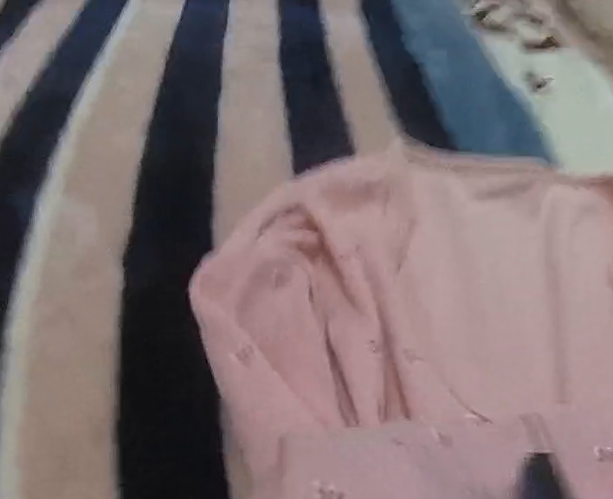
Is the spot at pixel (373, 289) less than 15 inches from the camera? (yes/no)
yes
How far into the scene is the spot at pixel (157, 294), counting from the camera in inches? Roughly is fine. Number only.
7
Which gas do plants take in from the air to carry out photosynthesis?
Plants take in carbon dioxide for photosynthesis.
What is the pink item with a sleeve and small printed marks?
It is a piece of clothing, such as a long-sleeved top.
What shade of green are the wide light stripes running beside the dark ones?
They're beige, not green.
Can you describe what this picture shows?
A pink garment lies on a soft surface with dark and beige stripes, with a blue band and a pale patterned area near the top right.
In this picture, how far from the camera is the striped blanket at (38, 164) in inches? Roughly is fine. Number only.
8
